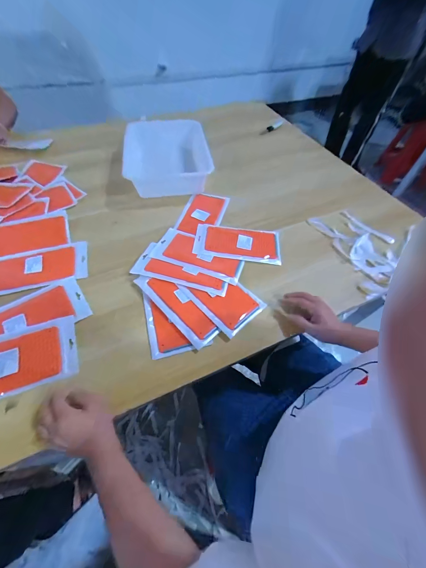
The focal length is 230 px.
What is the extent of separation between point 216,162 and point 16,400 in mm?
1110

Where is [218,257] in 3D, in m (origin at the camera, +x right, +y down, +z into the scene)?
(0.014, -0.070, 0.601)

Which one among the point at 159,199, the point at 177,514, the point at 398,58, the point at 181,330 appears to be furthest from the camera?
the point at 398,58

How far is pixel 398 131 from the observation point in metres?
1.833

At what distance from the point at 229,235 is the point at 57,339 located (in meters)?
0.483

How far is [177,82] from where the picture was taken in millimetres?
2023

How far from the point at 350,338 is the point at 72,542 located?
3.586 ft

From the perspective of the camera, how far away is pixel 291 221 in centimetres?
69.7

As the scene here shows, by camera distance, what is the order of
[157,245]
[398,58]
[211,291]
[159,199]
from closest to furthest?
1. [211,291]
2. [157,245]
3. [159,199]
4. [398,58]

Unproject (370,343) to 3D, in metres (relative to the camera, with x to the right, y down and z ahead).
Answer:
(0.305, 0.115, 0.445)

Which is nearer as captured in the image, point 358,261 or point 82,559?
point 358,261

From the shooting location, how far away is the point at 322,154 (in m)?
0.904

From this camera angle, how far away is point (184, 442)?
951 mm

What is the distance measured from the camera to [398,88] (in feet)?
5.013

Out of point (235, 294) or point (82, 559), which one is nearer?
point (235, 294)

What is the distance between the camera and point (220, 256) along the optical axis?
1.981ft

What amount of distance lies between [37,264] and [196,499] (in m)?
0.948

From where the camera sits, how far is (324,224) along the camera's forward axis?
67.7cm

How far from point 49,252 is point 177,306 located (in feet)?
1.254

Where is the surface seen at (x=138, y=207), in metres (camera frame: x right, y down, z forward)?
(-0.233, -0.239, 0.718)

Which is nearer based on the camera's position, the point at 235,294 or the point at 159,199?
the point at 235,294

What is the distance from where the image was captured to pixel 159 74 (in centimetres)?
198.6

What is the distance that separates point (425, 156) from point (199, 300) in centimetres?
156.6
